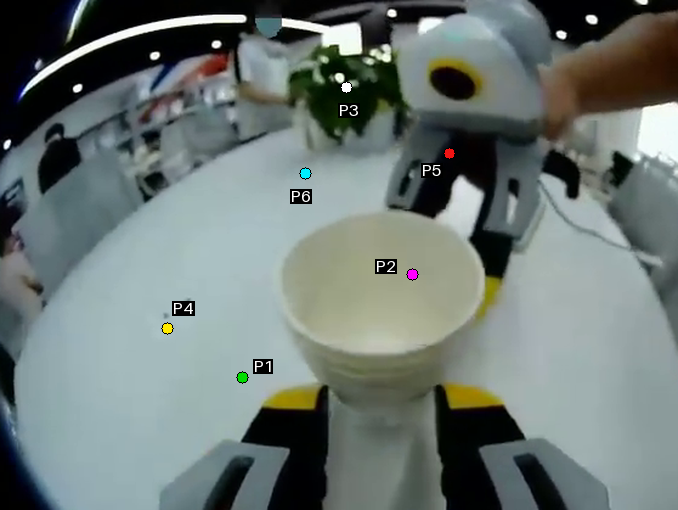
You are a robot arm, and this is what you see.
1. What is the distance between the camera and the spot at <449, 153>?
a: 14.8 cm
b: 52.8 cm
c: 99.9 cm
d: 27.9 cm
a
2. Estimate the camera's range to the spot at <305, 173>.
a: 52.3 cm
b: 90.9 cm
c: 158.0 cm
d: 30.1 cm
a
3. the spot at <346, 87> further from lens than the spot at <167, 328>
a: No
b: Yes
b
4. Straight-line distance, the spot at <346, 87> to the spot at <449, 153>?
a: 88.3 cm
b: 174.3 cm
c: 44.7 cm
c
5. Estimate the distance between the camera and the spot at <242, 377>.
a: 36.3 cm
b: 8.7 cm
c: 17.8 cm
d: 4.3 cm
c
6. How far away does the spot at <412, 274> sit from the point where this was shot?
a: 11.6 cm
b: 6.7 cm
a
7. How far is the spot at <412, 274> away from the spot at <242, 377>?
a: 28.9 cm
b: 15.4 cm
b
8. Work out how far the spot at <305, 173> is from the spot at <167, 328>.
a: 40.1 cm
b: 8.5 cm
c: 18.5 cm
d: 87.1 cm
a
